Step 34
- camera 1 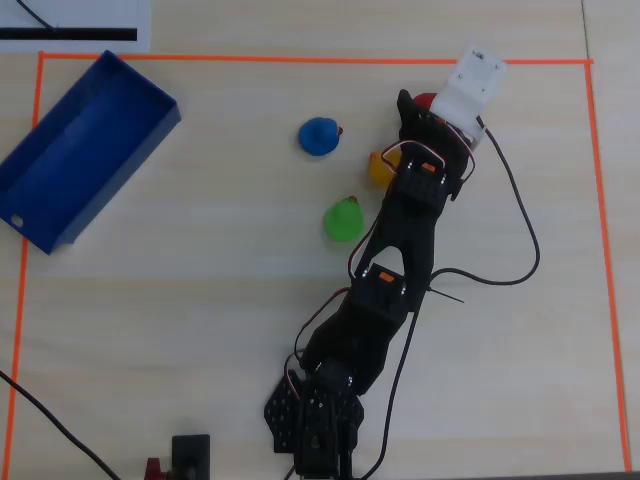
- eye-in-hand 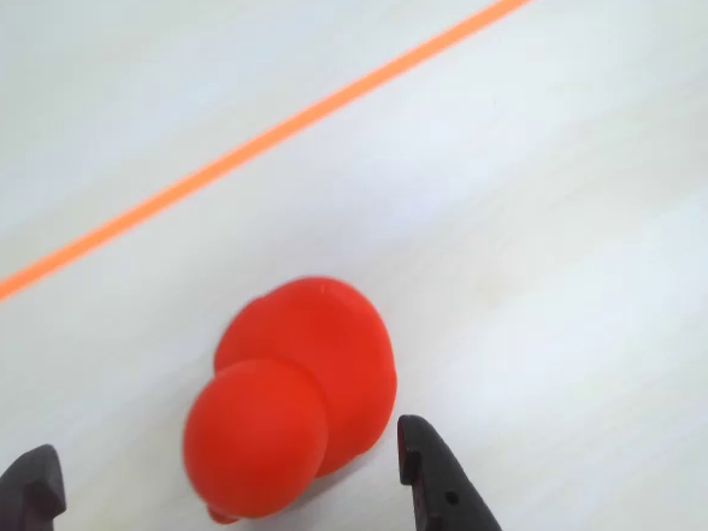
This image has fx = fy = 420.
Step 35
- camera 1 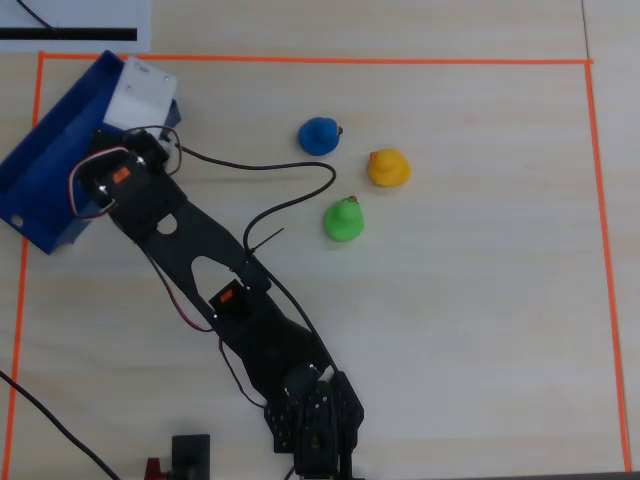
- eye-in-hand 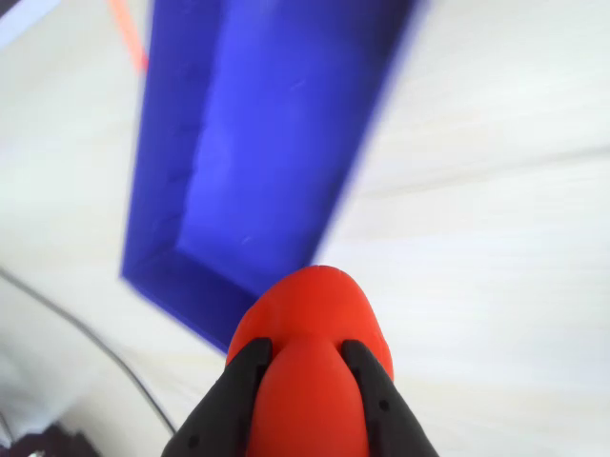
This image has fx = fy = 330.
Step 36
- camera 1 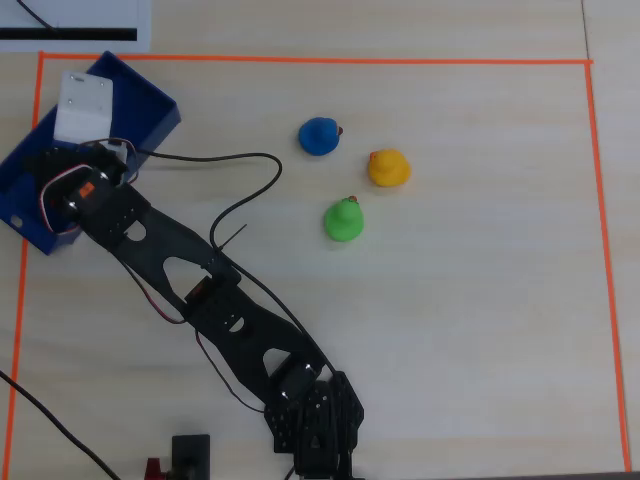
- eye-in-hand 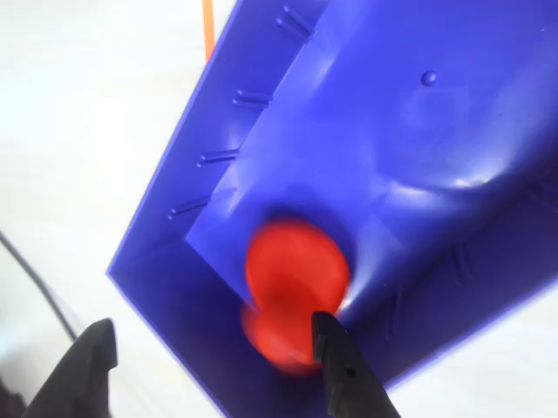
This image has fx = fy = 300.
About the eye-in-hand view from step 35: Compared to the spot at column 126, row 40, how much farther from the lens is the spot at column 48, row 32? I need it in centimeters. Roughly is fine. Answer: approx. 4 cm
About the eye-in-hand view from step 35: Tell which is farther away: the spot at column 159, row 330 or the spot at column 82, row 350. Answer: the spot at column 82, row 350
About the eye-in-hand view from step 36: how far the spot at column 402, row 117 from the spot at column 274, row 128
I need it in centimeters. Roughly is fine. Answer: approx. 7 cm
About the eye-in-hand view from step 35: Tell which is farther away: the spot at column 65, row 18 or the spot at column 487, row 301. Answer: the spot at column 65, row 18
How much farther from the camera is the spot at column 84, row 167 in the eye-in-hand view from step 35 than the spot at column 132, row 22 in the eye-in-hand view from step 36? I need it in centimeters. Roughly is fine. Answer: 7 cm
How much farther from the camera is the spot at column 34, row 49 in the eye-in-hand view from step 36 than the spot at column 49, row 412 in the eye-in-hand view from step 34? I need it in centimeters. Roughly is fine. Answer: 18 cm
